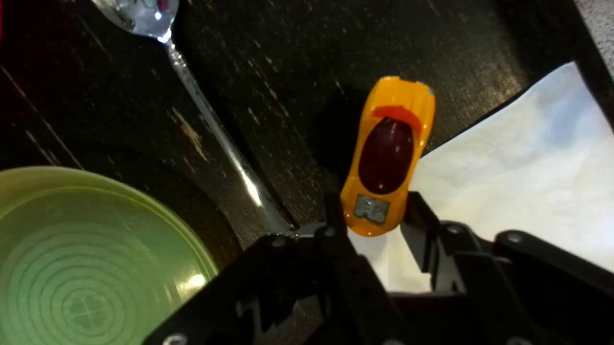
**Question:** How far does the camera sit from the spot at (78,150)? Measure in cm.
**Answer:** 19.7 cm.

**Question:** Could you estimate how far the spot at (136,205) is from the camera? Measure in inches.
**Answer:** 7.8 in.

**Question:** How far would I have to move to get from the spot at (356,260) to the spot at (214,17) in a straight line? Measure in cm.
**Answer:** 14.5 cm.

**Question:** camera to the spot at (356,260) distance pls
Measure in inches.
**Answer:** 4.0 in.

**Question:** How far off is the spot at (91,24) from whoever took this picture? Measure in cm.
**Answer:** 18.3 cm.

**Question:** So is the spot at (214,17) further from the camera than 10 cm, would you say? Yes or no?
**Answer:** Yes.

